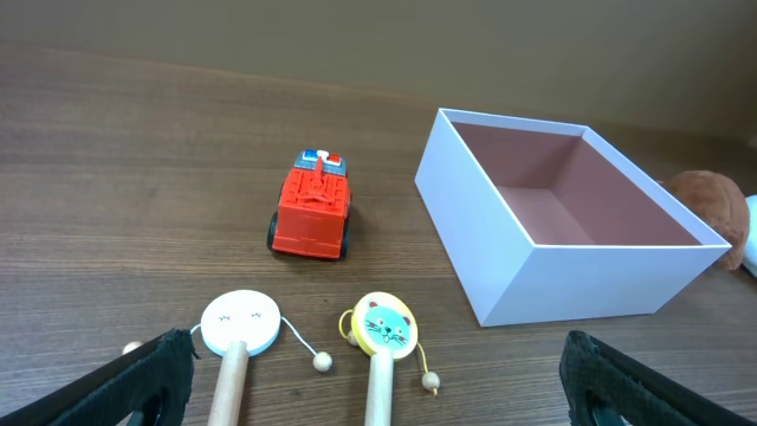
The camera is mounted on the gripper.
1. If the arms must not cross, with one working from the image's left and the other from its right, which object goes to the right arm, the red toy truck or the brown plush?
the brown plush
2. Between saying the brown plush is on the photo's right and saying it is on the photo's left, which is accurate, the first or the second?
the first
